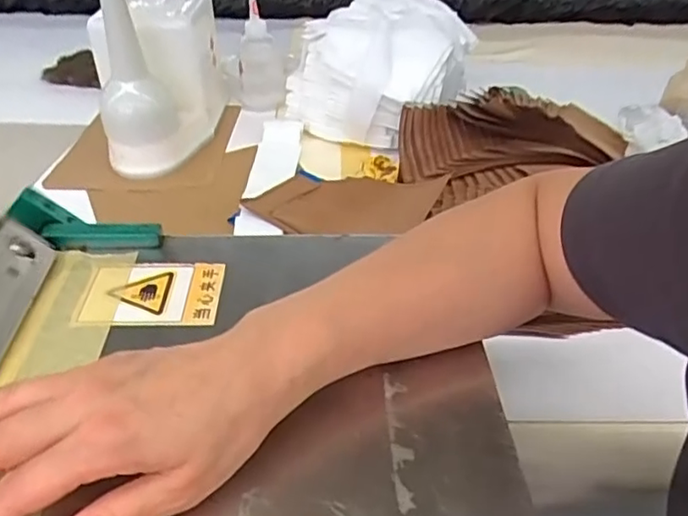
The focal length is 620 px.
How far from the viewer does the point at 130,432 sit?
0.812ft

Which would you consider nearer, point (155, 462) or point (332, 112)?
point (155, 462)

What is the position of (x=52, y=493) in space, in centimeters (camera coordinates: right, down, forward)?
(-11.7, 9.5, 24.4)

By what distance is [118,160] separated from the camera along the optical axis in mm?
763

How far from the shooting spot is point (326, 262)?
431 millimetres

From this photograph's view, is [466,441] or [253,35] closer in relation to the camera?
[466,441]

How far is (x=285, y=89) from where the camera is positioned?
92.5cm

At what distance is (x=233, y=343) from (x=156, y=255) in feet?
0.554

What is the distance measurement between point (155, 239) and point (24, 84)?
30.86 inches

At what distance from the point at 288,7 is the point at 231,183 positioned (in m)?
0.680

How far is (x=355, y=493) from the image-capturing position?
284mm

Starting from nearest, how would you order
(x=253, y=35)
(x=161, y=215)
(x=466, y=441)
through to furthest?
(x=466, y=441), (x=161, y=215), (x=253, y=35)

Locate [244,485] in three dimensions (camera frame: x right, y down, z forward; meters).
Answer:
(-0.046, 0.106, 0.285)

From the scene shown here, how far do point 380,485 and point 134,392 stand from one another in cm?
12.1

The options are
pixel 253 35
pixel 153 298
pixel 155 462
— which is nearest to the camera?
pixel 155 462

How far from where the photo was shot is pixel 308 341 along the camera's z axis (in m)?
0.299

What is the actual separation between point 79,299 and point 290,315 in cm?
15.5

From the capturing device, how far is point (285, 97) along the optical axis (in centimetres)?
90.7

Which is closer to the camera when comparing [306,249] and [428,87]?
[306,249]

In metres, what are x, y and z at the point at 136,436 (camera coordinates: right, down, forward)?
(-0.084, 0.073, 0.248)

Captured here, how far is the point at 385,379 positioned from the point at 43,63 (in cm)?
96.9

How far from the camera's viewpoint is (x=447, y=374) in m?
0.346

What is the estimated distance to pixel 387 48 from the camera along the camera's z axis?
2.546 ft
